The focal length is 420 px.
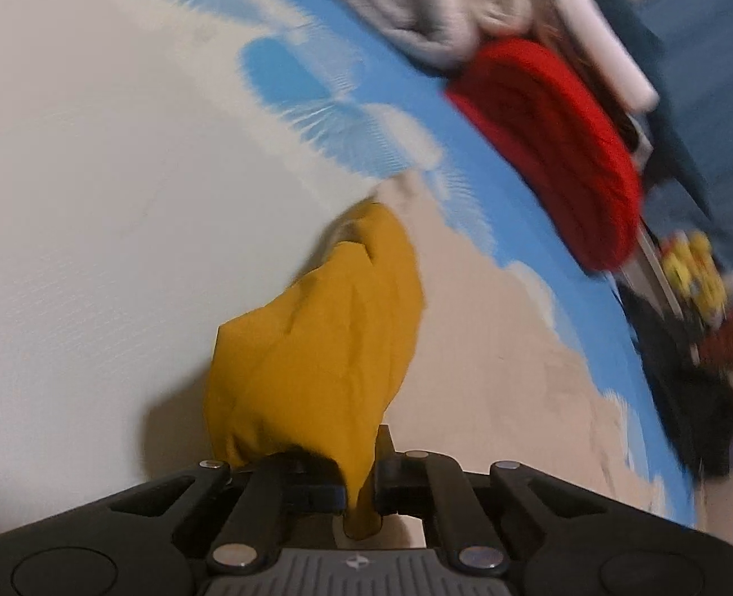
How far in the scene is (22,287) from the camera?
179mm

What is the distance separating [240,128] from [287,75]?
15.5 centimetres

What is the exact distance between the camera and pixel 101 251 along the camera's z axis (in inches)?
8.84

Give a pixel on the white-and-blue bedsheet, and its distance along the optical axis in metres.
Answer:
(63, 181), 0.223 metres

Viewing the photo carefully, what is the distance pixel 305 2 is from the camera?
631 millimetres

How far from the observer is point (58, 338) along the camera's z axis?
0.18 m

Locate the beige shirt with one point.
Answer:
(514,384)

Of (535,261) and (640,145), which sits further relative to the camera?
(640,145)

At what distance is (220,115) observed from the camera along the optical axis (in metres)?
0.35

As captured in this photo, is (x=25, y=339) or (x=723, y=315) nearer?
(x=25, y=339)

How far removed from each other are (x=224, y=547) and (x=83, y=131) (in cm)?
31.8

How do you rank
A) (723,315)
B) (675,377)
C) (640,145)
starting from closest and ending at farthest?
1. (640,145)
2. (675,377)
3. (723,315)

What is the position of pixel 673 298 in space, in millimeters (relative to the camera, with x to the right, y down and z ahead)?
(1157, -25, 1274)

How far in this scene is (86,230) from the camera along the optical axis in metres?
0.22

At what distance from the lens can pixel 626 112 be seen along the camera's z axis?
2.528ft

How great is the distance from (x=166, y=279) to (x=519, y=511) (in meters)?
0.24

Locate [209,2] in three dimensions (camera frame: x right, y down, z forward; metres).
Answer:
(-0.210, -0.409, 0.439)

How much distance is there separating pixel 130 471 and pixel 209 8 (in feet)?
1.79

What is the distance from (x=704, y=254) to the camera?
1306mm
